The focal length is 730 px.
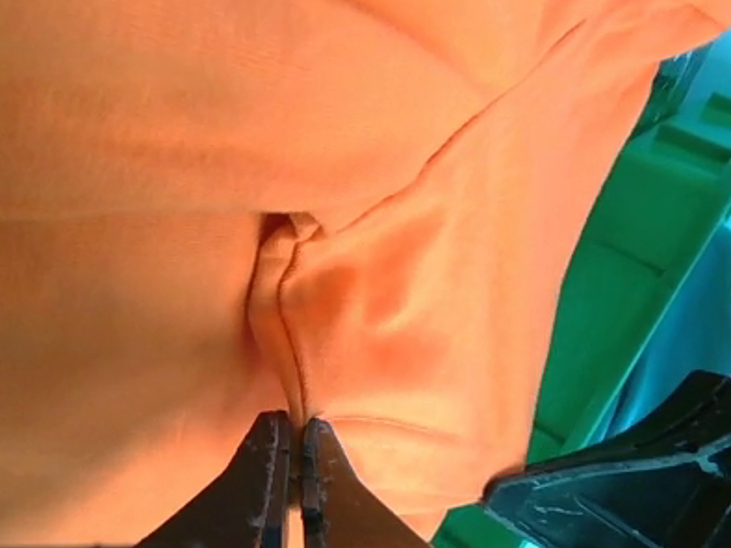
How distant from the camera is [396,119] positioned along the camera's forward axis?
143 mm

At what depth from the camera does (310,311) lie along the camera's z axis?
0.489 feet

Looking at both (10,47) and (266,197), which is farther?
(266,197)

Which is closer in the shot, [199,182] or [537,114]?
[199,182]

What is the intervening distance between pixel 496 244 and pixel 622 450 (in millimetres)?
132

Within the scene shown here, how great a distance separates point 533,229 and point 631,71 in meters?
0.064

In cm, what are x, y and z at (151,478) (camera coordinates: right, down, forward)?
(-4.2, 4.0, 13.6)

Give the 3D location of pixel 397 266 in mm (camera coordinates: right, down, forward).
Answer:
(7, -1, 169)

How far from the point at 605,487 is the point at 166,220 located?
8.85 inches

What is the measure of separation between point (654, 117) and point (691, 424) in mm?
214

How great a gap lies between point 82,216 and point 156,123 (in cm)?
1.6

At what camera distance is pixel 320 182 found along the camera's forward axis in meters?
0.134

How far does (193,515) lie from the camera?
86 mm

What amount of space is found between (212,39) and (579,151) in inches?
6.53

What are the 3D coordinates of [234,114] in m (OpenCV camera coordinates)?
(-0.020, -0.024, 0.109)

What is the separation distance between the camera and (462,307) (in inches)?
7.91

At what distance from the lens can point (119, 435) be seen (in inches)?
4.81

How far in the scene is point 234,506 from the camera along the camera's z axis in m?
0.089

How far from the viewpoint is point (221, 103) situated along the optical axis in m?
0.105

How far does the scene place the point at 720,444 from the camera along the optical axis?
27.7 centimetres

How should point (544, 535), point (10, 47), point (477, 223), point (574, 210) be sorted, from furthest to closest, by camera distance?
point (544, 535), point (574, 210), point (477, 223), point (10, 47)

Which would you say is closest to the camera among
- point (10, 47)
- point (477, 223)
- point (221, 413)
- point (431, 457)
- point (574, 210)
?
point (10, 47)
